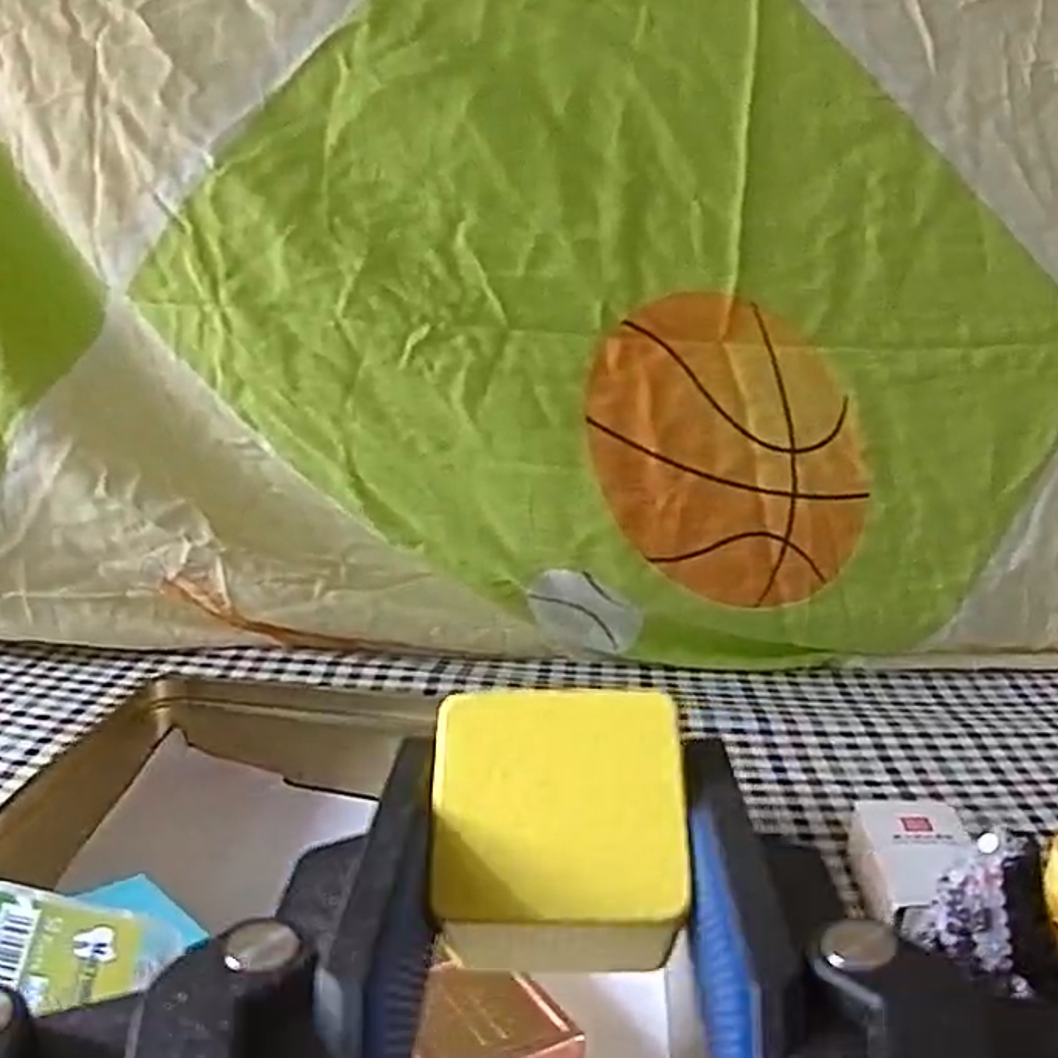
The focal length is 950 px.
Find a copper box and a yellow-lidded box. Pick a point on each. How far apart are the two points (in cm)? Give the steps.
Copper box: at (500, 1040), depth ≈ 20.8 cm
Yellow-lidded box: at (559, 826), depth ≈ 10.2 cm
Difference in the image plane ≈ 9.4 cm
Depth difference = 20.8 - 10.2 = 10.6 cm
Total distance = sqrt(difference in the image plane^2 + depth difference^2) = sqrt(9.4^2 + 10.6^2) = 14.2 cm
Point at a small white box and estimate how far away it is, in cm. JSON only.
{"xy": [912, 846], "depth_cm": 30.0}
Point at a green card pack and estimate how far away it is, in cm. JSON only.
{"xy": [42, 939], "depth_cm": 17.2}
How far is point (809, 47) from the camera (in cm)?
42.7
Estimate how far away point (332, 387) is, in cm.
45.0
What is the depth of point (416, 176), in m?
0.424
